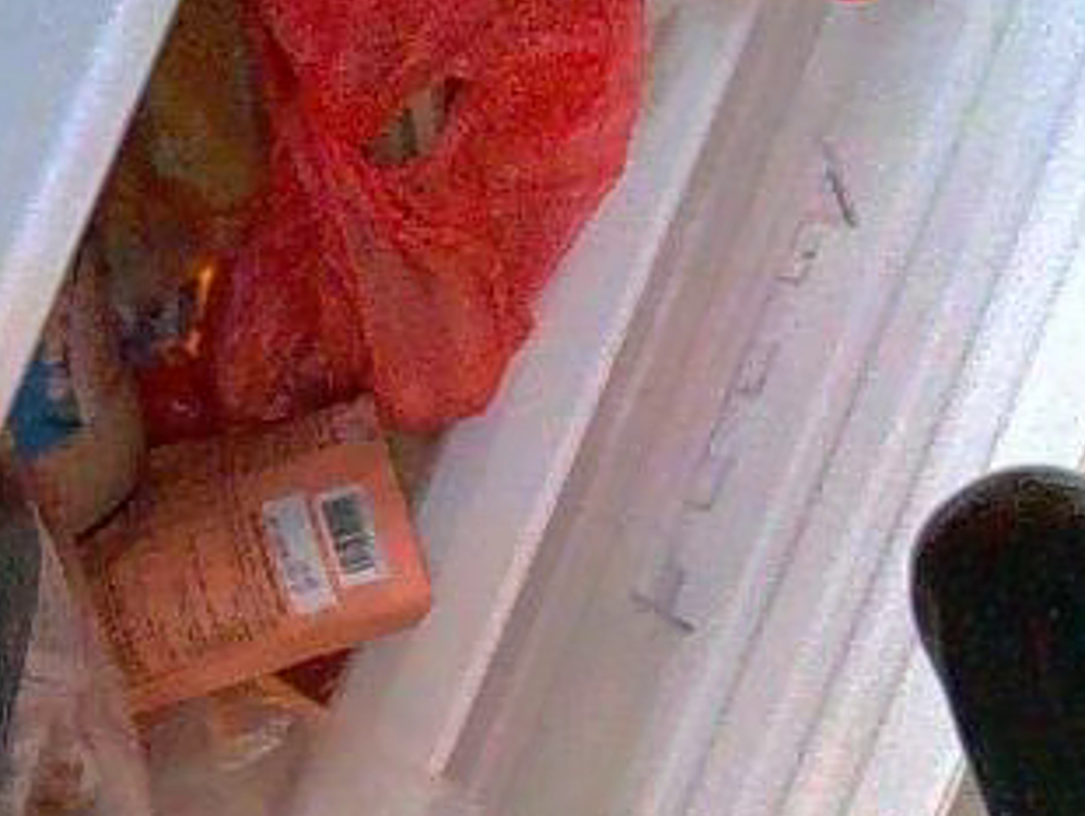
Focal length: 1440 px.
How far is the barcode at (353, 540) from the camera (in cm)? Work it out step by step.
Actual size ~ 2.2 cm
Opposite edges: (337, 490), (368, 583)
Apparent size = sqrt((368 - 337)**2 + (583 - 490)**2) = 98 px
Distance from the camera = focal length * actual size / apparent size = 1440 * 2.2 / 98 = 32.3 cm
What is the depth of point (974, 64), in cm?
59.3
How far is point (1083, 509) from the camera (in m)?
0.090
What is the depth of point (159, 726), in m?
0.326
